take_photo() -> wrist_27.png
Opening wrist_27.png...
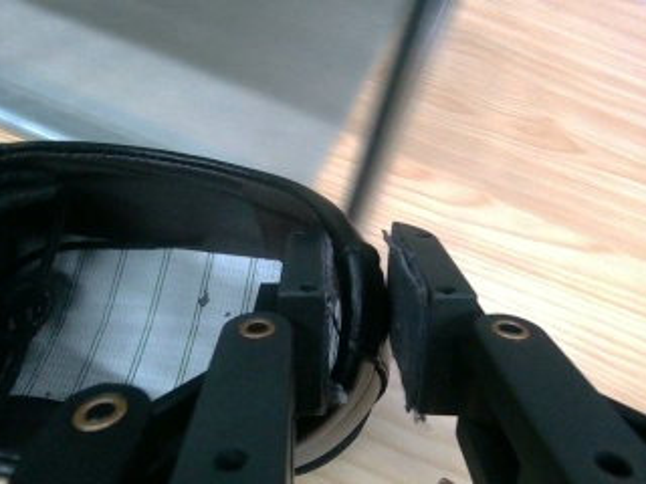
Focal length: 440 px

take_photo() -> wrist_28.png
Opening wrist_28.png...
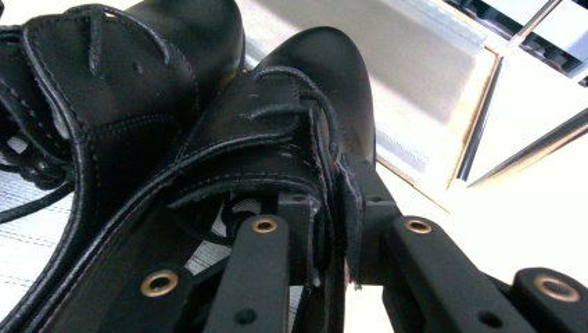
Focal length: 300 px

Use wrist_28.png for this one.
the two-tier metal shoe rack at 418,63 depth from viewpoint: 30.4 cm
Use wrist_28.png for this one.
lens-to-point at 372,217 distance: 7.8 cm
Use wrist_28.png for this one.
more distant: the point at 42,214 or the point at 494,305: the point at 42,214
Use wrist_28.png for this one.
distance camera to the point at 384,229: 7.7 cm
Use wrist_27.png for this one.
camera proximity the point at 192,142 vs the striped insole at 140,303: the striped insole at 140,303
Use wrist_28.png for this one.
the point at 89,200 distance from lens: 7.8 cm
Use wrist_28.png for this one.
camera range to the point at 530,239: 22.8 cm
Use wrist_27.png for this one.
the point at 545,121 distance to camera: 26.5 cm
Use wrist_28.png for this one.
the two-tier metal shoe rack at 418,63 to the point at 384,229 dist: 27.7 cm
